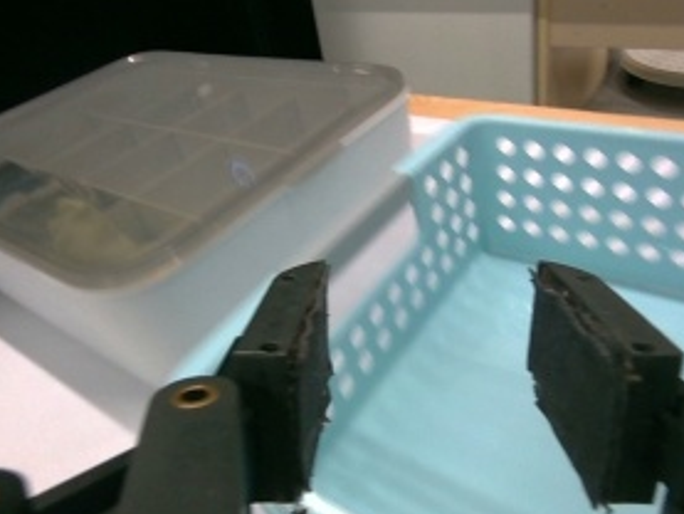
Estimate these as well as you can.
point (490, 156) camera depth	11.0 in
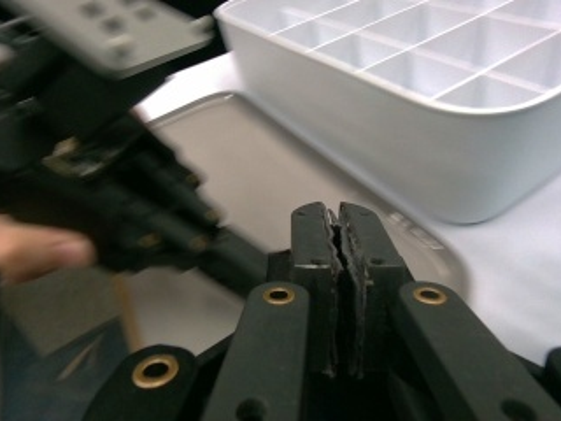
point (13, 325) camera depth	9.0 in
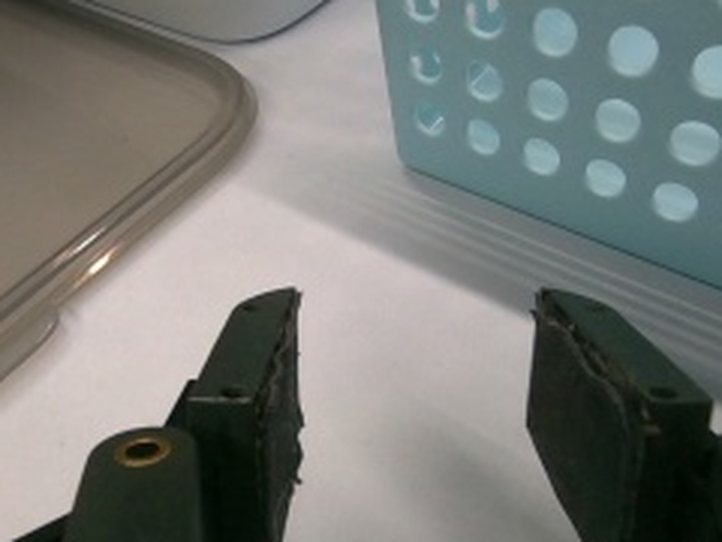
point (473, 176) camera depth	6.7 in
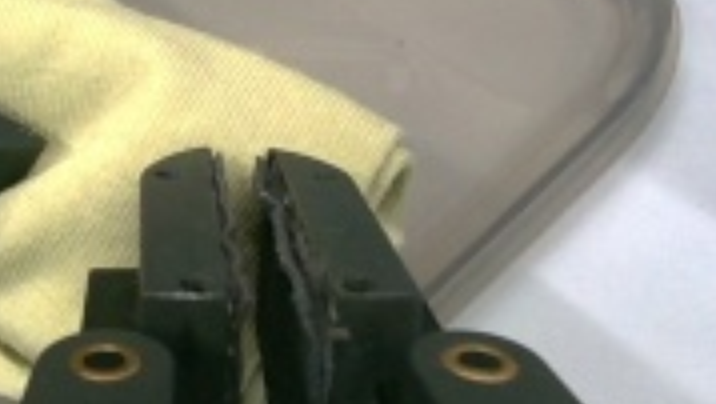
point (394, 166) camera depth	4.0 in
